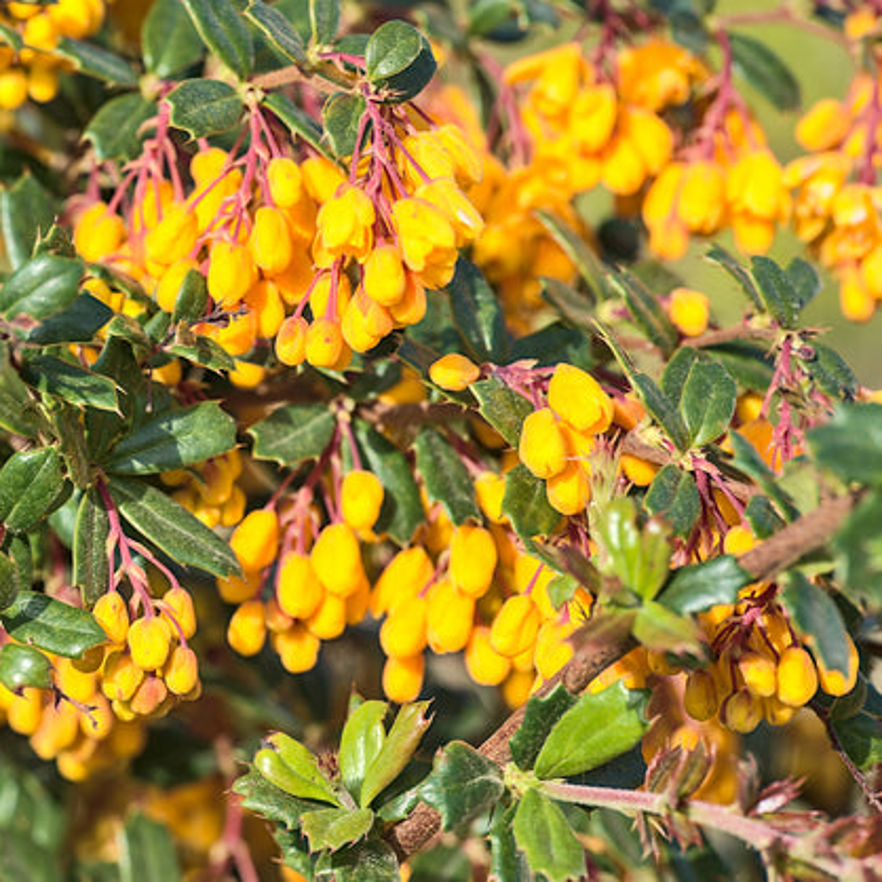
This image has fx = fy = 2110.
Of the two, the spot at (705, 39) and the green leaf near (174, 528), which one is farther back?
the spot at (705, 39)
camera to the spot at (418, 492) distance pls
35.3 cm
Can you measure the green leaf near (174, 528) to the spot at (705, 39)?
16.9 cm
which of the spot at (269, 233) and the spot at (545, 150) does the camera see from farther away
the spot at (545, 150)
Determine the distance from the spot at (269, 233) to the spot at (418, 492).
6.2 cm
